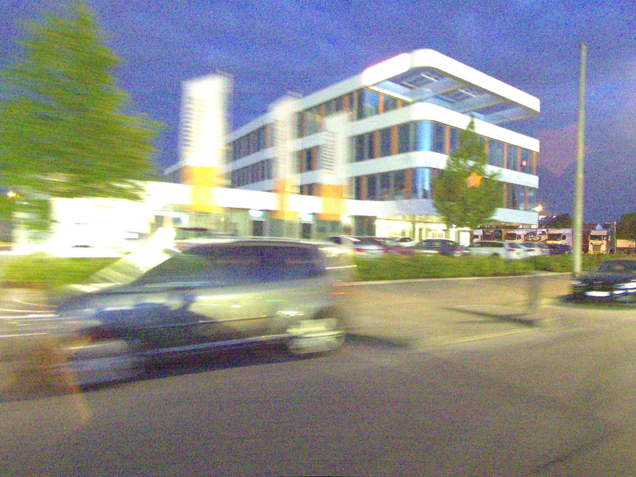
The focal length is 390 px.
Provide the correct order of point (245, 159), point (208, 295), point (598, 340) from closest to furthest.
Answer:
point (208, 295), point (598, 340), point (245, 159)

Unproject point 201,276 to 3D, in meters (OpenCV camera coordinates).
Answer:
(-1.83, 0.58, 6.15)

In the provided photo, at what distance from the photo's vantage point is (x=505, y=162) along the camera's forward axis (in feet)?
119

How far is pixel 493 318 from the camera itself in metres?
8.61

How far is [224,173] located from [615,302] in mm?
11776

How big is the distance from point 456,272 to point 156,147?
42.4ft

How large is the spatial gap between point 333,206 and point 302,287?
9975mm

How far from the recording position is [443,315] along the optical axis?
890 centimetres

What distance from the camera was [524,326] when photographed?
7978 mm

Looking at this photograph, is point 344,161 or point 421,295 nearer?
point 421,295

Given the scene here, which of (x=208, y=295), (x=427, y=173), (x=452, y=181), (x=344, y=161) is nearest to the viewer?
(x=208, y=295)

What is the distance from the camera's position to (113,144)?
1217cm

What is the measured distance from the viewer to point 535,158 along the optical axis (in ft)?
129

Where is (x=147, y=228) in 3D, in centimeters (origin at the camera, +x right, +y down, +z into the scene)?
(-1046, -60, 2404)

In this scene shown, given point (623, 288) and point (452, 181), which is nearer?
point (623, 288)

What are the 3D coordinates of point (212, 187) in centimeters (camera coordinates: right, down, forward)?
(-324, -150, 1199)

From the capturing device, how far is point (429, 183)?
1184 inches

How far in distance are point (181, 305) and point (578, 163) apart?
67.3ft

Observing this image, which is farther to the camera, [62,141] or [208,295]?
[62,141]

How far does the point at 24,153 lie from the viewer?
10833 mm

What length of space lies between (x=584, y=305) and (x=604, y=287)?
1654 millimetres

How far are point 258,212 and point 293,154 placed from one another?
51.1 feet

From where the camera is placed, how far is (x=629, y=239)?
178 feet
